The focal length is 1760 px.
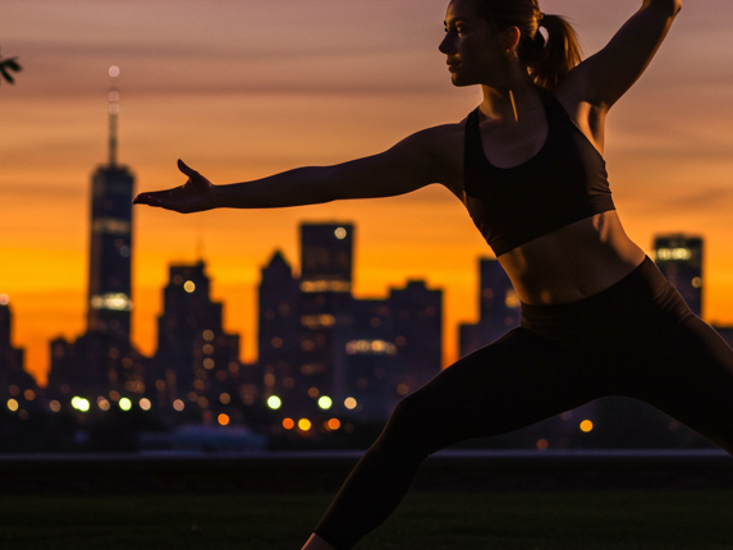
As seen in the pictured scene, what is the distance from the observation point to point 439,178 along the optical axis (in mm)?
4936

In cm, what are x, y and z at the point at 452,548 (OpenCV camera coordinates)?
(46, 146, 942)

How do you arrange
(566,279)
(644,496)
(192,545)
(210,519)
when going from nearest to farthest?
(566,279), (192,545), (210,519), (644,496)

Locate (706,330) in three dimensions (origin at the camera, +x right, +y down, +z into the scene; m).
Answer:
(0.94, 0.15, 4.83)

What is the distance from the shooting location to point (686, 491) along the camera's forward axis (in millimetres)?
16860

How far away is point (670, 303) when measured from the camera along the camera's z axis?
481cm

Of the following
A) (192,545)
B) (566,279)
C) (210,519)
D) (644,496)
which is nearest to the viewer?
(566,279)

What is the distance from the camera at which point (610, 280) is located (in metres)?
4.75

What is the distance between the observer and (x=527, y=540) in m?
10.3

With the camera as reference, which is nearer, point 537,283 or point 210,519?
point 537,283

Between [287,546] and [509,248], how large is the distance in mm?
5152

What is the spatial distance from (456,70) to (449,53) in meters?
0.06

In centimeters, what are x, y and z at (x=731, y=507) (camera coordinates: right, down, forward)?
(295, 189, 1414)

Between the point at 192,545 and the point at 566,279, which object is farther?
the point at 192,545

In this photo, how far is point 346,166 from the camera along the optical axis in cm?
495

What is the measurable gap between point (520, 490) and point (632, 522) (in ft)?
16.7

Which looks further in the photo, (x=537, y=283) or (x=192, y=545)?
(x=192, y=545)

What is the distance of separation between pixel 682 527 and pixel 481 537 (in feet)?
5.62

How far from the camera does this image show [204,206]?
485cm

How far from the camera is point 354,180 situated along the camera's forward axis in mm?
4918

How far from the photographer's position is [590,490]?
56.9 ft

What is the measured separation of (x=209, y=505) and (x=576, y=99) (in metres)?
10.4

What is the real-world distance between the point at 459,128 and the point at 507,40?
28 cm
